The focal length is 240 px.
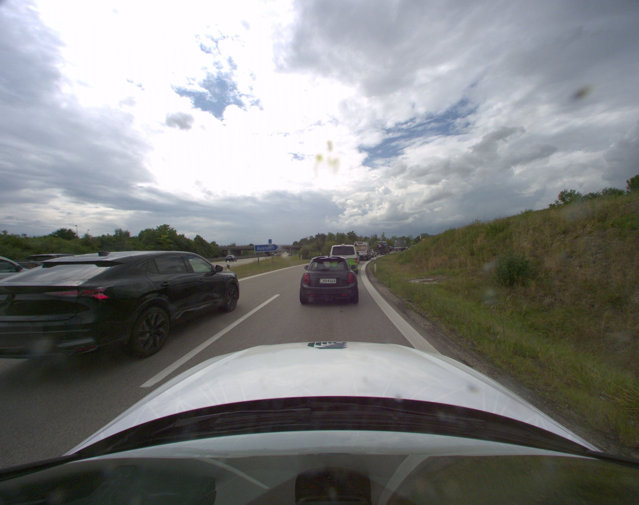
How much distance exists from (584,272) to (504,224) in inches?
290

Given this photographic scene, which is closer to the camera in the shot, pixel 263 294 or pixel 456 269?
pixel 263 294

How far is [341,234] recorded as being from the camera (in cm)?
7796

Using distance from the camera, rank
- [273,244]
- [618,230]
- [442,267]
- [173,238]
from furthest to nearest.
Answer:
1. [173,238]
2. [273,244]
3. [442,267]
4. [618,230]

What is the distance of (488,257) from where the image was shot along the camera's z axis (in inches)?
435

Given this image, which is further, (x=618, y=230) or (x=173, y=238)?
(x=173, y=238)

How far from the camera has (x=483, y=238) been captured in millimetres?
13629

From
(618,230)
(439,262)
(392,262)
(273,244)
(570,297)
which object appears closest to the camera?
(570,297)

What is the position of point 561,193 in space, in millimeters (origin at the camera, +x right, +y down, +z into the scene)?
(51197, -12292, 51561)

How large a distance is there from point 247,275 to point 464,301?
40.7 feet

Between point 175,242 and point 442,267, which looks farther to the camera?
point 175,242

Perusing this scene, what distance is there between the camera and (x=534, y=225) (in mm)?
10746

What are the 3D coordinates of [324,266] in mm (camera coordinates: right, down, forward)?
(31, 549, 8628)

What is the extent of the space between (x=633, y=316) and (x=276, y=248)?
101 ft

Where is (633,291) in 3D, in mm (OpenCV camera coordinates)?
(6684, 870, 5163)

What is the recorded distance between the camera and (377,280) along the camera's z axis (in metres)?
12.6

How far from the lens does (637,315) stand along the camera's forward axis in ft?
15.2

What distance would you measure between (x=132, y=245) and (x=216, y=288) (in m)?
71.1

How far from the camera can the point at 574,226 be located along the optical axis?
338 inches

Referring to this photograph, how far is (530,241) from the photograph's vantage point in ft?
31.7

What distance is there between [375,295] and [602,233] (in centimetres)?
720

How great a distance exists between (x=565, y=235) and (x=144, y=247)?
264 feet

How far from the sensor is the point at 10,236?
38721mm
